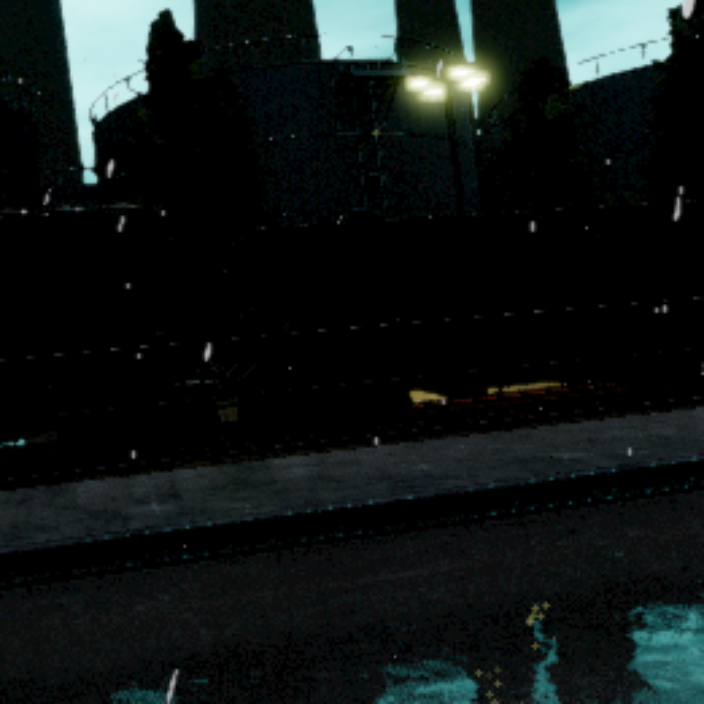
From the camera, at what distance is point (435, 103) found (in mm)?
37482

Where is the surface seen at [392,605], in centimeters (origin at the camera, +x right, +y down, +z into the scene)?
(25, 197, 700)

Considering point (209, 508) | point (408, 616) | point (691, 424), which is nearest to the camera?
point (408, 616)

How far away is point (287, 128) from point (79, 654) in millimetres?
30111

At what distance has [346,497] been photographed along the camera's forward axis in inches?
414

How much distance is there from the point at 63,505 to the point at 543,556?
6.47 m

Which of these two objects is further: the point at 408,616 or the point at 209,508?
the point at 209,508

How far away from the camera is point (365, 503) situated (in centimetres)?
993

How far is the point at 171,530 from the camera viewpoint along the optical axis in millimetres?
9140

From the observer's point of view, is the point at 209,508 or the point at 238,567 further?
the point at 209,508

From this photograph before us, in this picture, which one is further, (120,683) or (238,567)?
(238,567)

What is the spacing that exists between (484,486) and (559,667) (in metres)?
4.91

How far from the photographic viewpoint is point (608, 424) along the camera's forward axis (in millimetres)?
16272

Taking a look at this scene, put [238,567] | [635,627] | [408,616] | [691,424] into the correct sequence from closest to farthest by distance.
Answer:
1. [635,627]
2. [408,616]
3. [238,567]
4. [691,424]

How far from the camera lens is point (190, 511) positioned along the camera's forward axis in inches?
407

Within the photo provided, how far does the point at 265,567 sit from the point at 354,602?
1570mm

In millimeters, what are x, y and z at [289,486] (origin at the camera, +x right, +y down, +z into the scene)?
(-910, 1797, 11692)

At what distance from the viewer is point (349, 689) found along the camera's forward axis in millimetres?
5352

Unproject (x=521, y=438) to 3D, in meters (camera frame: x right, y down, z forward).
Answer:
(2.71, 1.42, 15.23)

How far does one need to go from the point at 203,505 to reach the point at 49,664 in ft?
15.3

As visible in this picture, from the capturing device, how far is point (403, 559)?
27.7ft

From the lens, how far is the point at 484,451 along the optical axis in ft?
45.4

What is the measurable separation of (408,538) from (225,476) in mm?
4638
